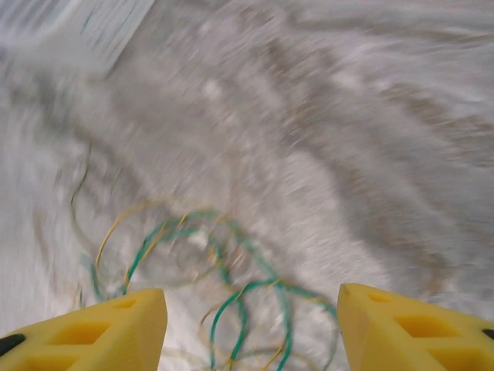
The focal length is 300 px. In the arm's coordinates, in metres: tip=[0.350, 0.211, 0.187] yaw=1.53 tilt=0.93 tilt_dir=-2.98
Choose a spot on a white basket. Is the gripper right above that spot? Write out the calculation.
White basket: pixel (82, 35)
Spot straight below the gripper: (309, 320)
Gap right in the picture ≈ -0.220 m
Gap up in the picture ≈ 0.310 m
Picture right, in the arm's axes = (cos(yaw), sin(yaw)) = (cos(1.53), sin(1.53)) = (0.041, 0.999)
Picture up, in the arm's axes = (-sin(yaw), cos(yaw)) = (-0.999, 0.041)
Move = gap right × picture right + gap up × picture up = -0.220 × (0.041, 0.999) + 0.310 × (-0.999, 0.041) = (-0.319, -0.207) m
New position = tip + move = (0.350, 0.211) + (-0.319, -0.207) = (0.031, 0.004) m
Distance to move = √((-0.319)² + (-0.207)²) = 0.380 m
Lined up (within 0.02 m)? 0.380 ≥ 0.02, so no
